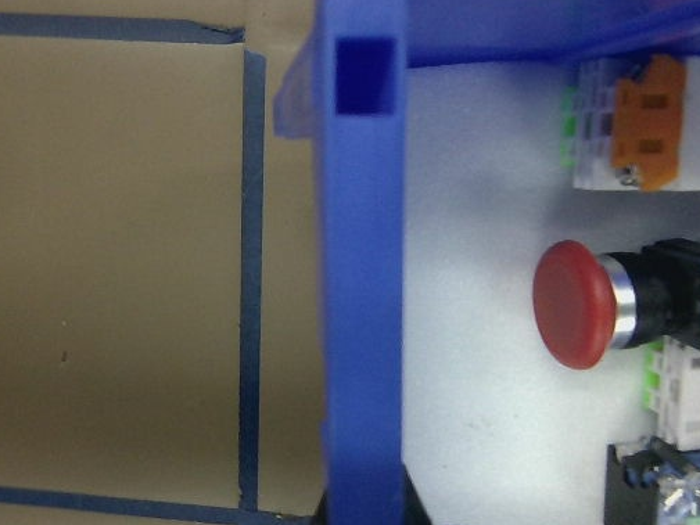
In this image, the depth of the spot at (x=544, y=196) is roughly 27.9 cm.
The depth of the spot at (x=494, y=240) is 28.2 cm.
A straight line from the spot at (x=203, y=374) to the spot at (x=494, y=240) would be 15.3 cm long.
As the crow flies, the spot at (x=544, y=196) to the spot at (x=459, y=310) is 6.1 cm.
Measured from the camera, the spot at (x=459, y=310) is 28.8 cm away.
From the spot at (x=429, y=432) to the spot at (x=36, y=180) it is 22.0 cm.
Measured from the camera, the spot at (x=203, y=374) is 31.3 cm away.
